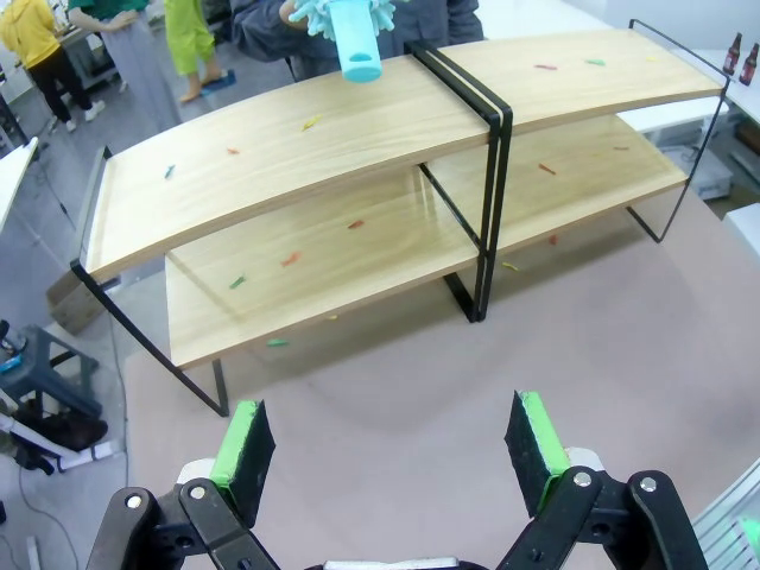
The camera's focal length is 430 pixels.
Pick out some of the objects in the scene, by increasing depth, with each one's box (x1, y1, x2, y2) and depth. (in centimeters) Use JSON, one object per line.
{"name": "gray plastic stool", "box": [0, 327, 102, 418], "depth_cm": 124.1}
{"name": "cardboard box", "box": [46, 271, 103, 335], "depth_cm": 166.5}

